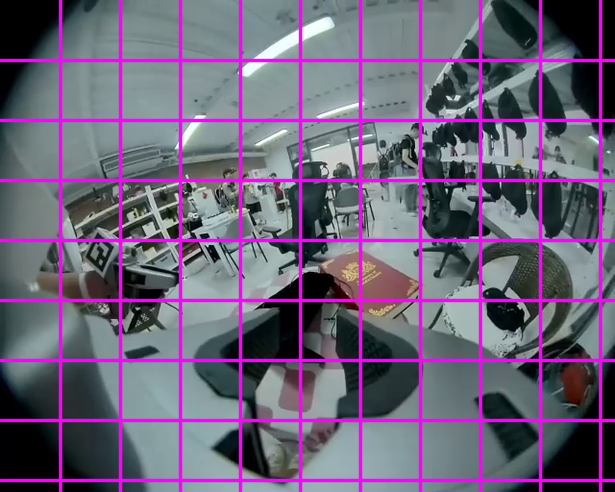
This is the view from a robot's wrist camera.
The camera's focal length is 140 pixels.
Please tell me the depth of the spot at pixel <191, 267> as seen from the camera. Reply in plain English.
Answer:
Around 265 cm.
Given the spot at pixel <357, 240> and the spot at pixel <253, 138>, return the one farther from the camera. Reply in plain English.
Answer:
The spot at pixel <253, 138> lies farther out.
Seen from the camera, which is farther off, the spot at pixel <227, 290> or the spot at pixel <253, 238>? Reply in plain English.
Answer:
The spot at pixel <253, 238> is more distant.
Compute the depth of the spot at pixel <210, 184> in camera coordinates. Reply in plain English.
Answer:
Roughly 388 cm.
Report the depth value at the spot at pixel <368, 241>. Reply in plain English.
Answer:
The spot at pixel <368, 241> sits about 201 cm away.
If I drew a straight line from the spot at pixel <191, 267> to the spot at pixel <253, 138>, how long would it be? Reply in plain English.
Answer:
Approximately 399 cm.
